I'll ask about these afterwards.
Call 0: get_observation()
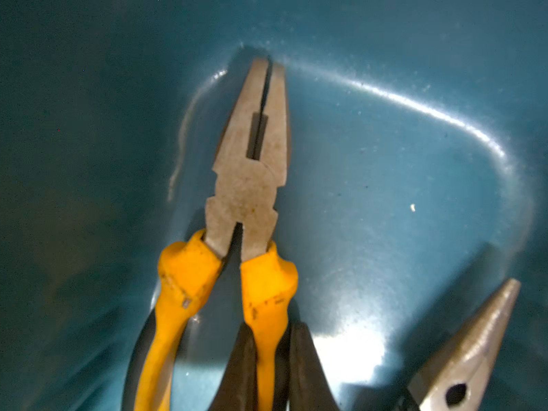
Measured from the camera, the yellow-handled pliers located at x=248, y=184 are three inches away.
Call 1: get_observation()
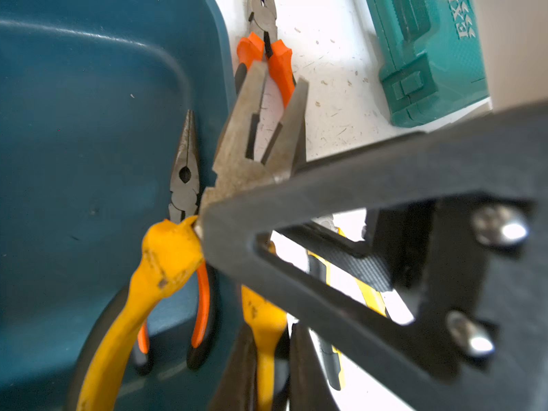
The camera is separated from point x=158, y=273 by three inches.
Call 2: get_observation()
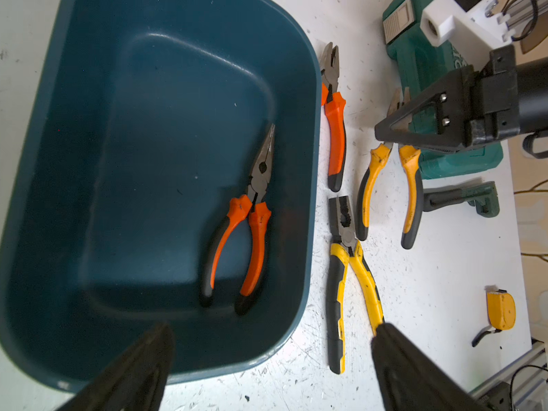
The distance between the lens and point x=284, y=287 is seven inches.
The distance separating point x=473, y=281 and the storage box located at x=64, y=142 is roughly twenty-two inches.
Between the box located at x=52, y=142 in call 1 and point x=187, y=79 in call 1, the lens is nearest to the box located at x=52, y=142 in call 1.
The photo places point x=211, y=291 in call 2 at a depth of seven inches.
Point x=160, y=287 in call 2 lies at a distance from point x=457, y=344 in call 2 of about seventeen inches.
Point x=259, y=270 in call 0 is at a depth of three inches.
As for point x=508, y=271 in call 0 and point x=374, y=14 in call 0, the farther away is point x=508, y=271 in call 0.
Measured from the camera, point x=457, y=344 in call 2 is fourteen inches away.
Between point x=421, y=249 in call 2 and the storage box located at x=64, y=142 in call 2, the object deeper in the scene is point x=421, y=249 in call 2.
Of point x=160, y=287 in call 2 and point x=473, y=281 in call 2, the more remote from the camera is point x=473, y=281 in call 2.
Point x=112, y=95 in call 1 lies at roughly six inches from the camera.
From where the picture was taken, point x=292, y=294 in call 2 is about seven inches away.
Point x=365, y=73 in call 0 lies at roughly three inches from the camera.
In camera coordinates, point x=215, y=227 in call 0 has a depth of three inches.
